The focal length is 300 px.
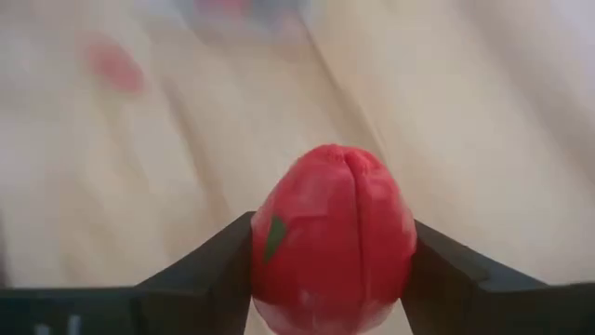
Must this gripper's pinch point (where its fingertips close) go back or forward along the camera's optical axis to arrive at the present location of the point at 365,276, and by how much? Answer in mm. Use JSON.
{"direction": "back", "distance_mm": 32}

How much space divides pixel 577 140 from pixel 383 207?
21.4cm

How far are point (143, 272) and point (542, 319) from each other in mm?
255

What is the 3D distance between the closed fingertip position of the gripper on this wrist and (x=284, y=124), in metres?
0.141

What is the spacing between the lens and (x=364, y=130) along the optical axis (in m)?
0.227

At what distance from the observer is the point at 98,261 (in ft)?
0.804

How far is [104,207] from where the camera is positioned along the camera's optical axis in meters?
0.252

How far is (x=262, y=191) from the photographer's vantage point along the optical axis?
23.2cm

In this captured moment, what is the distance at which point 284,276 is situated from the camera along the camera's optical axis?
0.265 ft

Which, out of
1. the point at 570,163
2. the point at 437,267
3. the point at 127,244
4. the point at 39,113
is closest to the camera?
the point at 437,267

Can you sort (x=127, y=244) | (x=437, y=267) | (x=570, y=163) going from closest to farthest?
1. (x=437, y=267)
2. (x=570, y=163)
3. (x=127, y=244)

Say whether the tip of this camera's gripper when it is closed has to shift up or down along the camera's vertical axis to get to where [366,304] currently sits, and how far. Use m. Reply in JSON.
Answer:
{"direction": "down", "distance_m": 0.018}

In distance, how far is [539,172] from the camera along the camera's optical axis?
20.3cm

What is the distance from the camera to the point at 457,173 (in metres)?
0.212

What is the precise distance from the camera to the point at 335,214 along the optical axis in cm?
7.5

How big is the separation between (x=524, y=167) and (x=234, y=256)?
0.219 m

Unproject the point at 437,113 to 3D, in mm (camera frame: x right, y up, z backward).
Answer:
(105, 41, -220)

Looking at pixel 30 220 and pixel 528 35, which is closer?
pixel 528 35

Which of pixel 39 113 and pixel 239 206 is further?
pixel 39 113

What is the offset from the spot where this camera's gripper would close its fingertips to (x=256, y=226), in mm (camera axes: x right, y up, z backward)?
(-22, 1, 19)

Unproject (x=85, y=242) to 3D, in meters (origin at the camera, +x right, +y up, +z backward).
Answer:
(-0.175, -0.061, -0.250)

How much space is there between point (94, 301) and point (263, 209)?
0.059m

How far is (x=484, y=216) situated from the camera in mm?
205

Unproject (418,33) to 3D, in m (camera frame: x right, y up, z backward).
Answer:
(0.096, 0.105, -0.232)

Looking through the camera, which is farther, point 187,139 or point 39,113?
point 39,113

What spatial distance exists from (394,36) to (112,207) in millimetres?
269

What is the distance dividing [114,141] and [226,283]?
242mm
